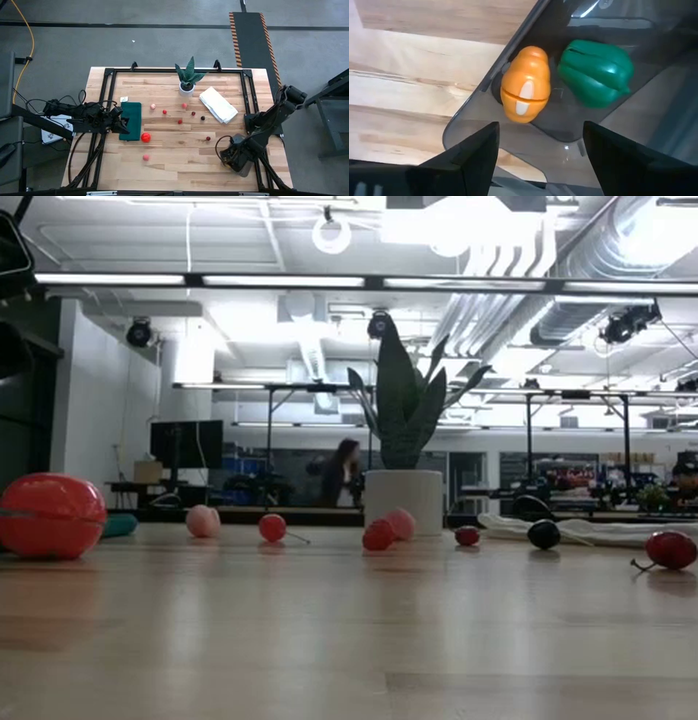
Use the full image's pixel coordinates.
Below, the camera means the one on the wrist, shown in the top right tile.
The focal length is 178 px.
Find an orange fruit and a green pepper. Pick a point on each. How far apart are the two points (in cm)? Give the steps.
Orange fruit: pixel (524, 84), depth ≈ 14.1 cm
Green pepper: pixel (595, 72), depth ≈ 12.5 cm
Difference across the image ≈ 5.1 cm
Depth difference = 14.1 − 12.5 = 1.6 cm
Distance = √(difference across the image² + depth difference²) = √(5.1² + 1.6²) = 5.3 cm
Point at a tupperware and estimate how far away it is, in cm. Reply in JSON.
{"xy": [474, 111], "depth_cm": 19.9}
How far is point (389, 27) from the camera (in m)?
0.160
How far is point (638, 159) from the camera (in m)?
0.061
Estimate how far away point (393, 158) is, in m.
0.241
